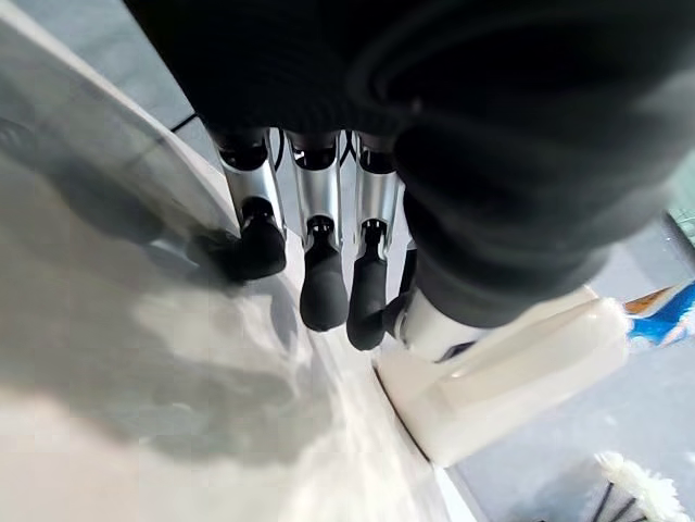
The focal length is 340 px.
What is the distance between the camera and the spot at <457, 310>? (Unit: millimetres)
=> 74 millimetres from the camera.
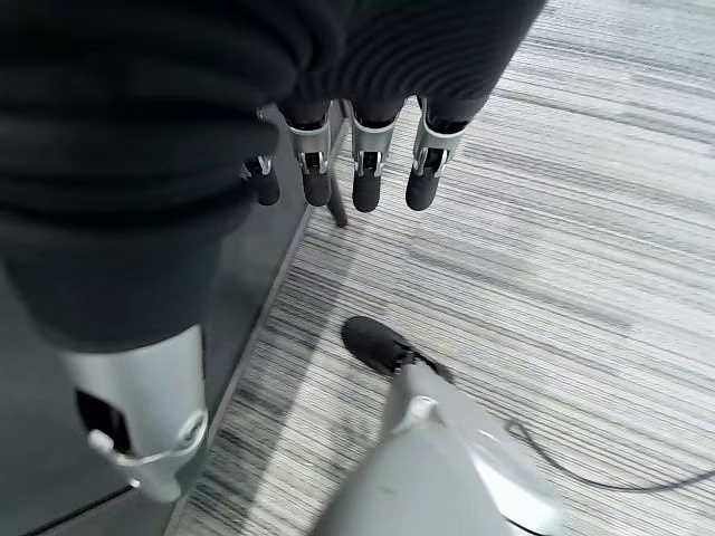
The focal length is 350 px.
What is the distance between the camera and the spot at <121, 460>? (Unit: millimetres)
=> 78 millimetres from the camera.
